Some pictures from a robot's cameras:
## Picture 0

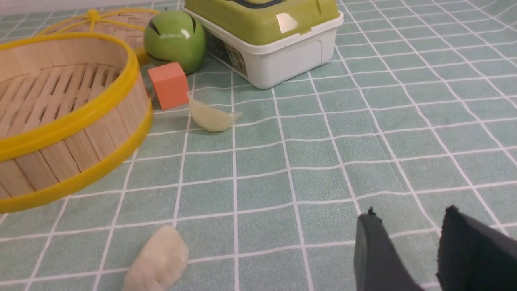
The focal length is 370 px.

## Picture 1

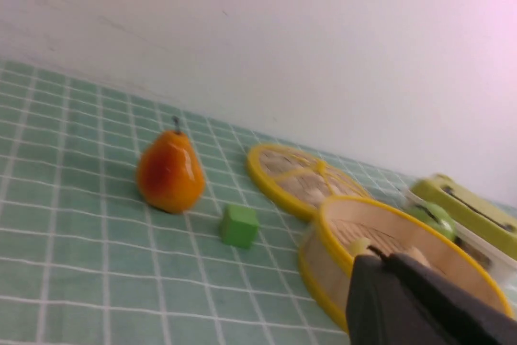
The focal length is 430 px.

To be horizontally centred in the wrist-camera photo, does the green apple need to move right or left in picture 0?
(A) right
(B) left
(A) right
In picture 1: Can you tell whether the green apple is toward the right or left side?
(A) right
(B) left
(A) right
